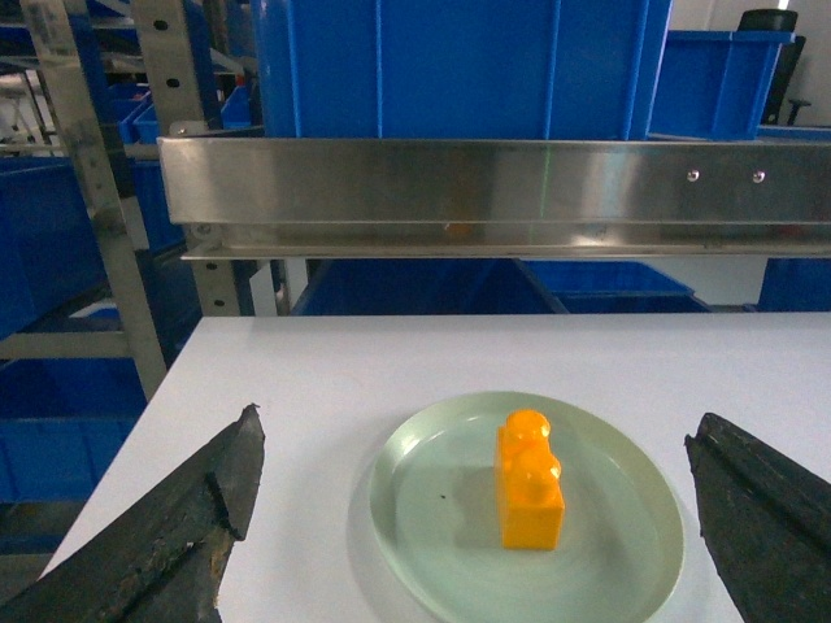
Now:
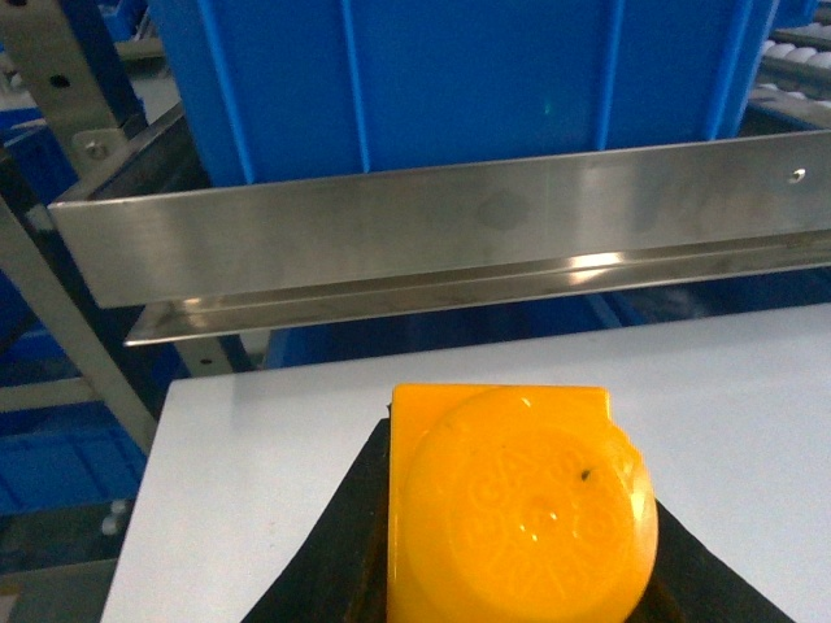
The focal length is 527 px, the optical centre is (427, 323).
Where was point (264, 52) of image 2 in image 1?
[323, 47]
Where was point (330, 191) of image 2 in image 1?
[354, 148]
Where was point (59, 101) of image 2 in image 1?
[169, 96]
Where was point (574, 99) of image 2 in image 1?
[528, 101]
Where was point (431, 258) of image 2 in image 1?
[421, 211]
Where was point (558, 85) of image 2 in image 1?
[517, 89]
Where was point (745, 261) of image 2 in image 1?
[666, 249]
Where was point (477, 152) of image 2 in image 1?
[459, 132]
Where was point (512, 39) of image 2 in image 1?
[485, 55]
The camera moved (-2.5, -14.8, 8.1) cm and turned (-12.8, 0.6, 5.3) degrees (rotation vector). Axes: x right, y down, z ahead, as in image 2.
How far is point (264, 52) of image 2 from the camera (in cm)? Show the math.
Same point in image 1: (323, 47)
Lens distortion: small
Without the rotation = (323, 47) rotated by (12.8, -0.6, -5.3) degrees = (265, -113)
Shift in y = -113 - 52 = -165 px
Pixels from centre = -113 - 323 = -436 px
Depth = (focal length · move down - pixels from centre · move ahead) / shift = (527 · (-14.8) - (-436) · 8.1) / (-165) = (-7799.6 - (-3531.6)) / (-165) = -4268 / (-165) = 25.9 cm
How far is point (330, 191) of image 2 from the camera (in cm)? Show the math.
Same point in image 1: (354, 148)
Lens distortion: small
Without the rotation = (354, 148) rotated by (12.8, -0.6, -5.3) degrees = (317, 13)
Shift in y = 13 - 191 = -178 px
Pixels from centre = 13 - 323 = -310 px
Depth = (focal length · move down - pixels from centre · move ahead) / shift = (527 · (-14.8) - (-310) · 8.1) / (-178) = (-7799.6 - (-2511)) / (-178) = -5288.6 / (-178) = 29.7 cm
